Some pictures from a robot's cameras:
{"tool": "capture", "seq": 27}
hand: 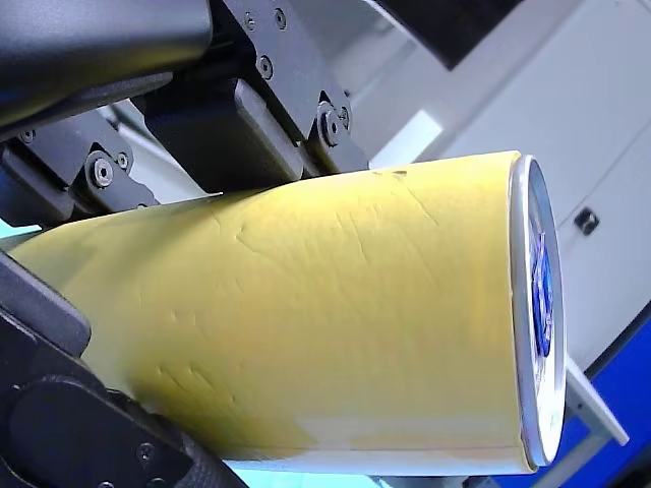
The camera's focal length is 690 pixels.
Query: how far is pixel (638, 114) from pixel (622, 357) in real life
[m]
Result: 0.98 m.
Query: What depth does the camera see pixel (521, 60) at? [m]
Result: 2.34 m.
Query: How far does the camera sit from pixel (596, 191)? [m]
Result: 2.35 m.
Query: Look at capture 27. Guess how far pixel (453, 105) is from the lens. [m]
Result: 2.50 m.
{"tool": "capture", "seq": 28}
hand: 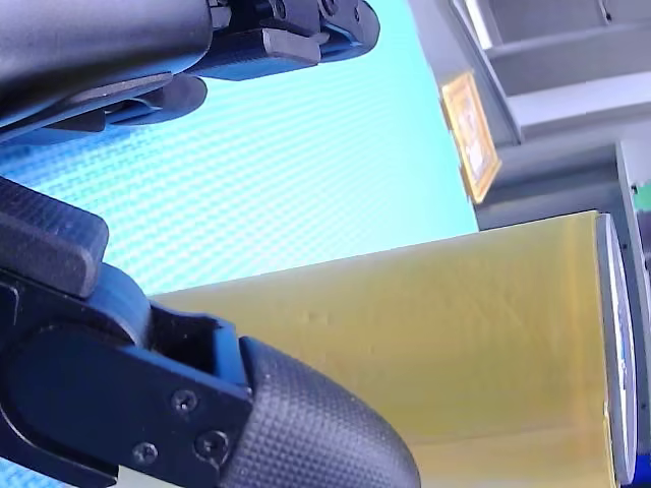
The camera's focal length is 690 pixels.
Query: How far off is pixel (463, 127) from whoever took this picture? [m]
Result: 1.72 m.
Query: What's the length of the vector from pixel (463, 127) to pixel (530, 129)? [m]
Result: 0.92 m.
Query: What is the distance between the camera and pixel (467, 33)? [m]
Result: 2.15 m.
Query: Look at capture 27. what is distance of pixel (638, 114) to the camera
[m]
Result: 2.25 m.
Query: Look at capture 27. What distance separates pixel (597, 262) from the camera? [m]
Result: 2.40 m.
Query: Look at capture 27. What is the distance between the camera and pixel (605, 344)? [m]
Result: 2.46 m.
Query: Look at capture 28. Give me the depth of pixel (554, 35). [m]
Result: 2.38 m.
